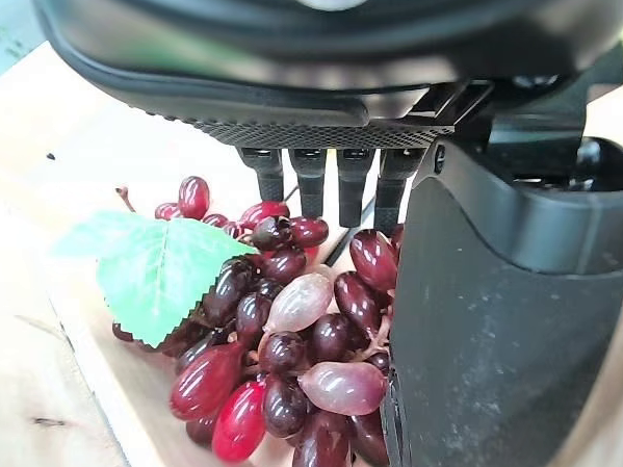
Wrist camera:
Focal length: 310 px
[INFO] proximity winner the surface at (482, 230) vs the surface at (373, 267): The surface at (482, 230).
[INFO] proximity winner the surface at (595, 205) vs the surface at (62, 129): The surface at (595, 205).
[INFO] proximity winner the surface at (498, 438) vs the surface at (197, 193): The surface at (498, 438).
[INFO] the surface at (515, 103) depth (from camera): 6 cm.
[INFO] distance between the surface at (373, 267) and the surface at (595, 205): 10 cm.
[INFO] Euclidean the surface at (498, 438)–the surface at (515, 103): 6 cm.
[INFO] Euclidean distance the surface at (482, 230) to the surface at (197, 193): 20 cm.
